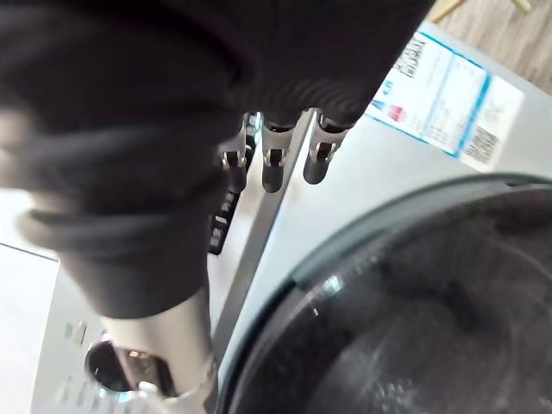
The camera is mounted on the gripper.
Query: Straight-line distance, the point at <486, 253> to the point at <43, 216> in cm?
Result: 17.3 cm.
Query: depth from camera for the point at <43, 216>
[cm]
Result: 5.1 cm.
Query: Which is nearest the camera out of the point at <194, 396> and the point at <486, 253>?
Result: The point at <194, 396>.
